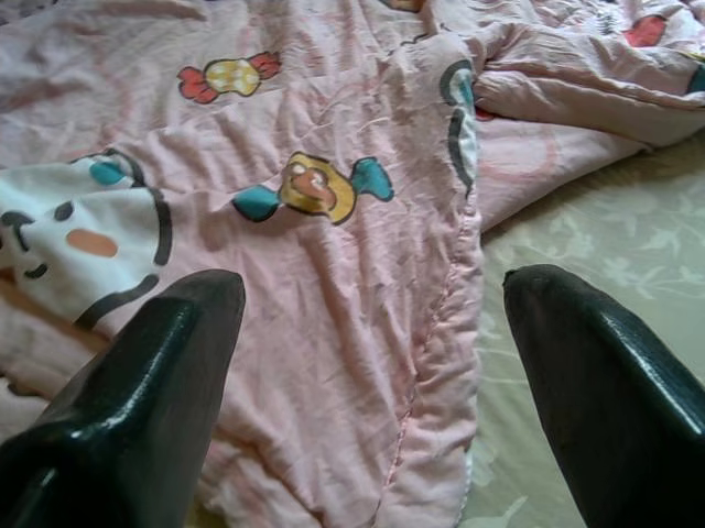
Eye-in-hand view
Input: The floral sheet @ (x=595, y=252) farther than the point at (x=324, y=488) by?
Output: 5.3 inches.
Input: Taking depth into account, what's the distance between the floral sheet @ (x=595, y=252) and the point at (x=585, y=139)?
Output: 4.8 inches.
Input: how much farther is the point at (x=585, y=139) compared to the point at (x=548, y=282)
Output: 13.8 inches.
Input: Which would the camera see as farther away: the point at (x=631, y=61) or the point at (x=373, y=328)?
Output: The point at (x=631, y=61).
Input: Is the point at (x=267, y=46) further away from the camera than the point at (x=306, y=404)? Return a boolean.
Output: True
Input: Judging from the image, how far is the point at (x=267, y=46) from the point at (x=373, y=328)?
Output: 14.8 inches.
